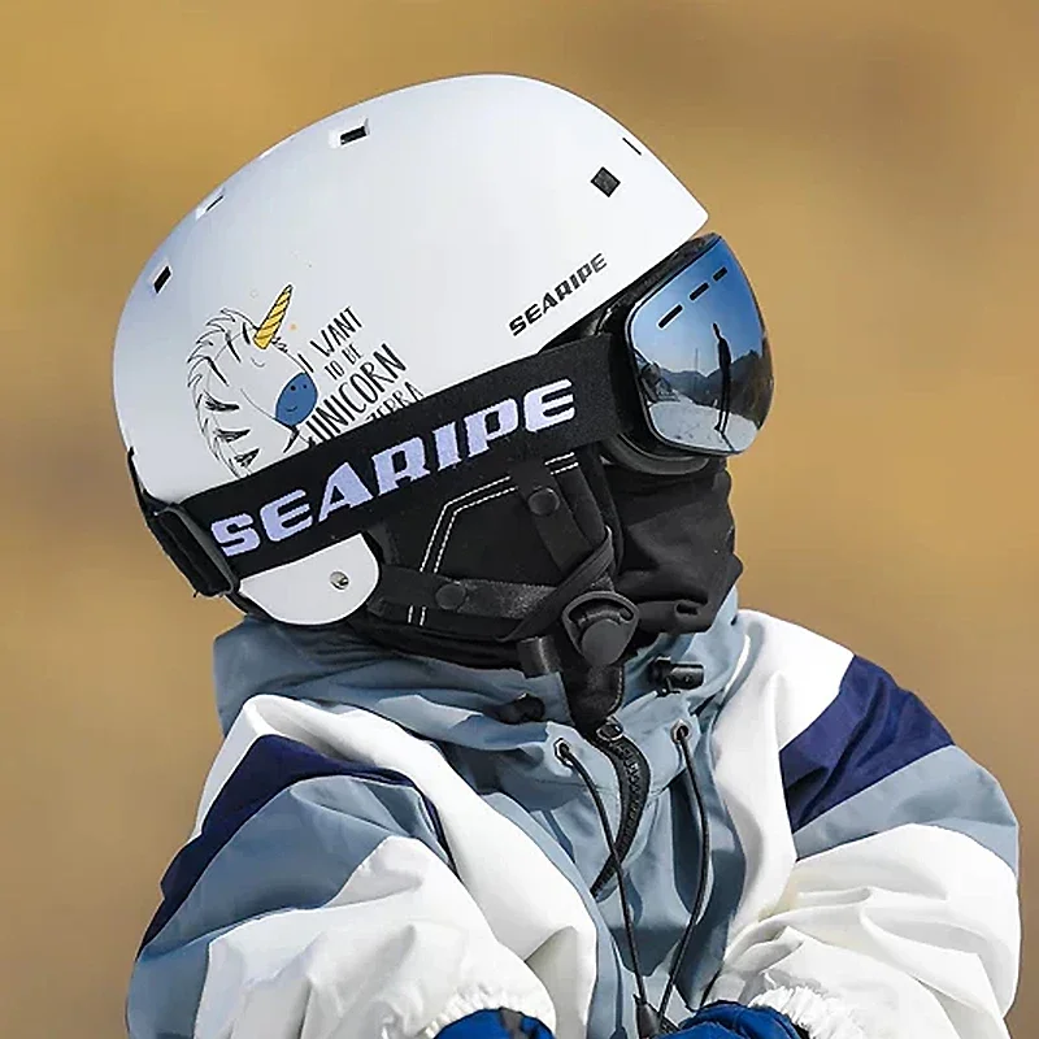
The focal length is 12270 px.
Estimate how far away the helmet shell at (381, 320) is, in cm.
486.9
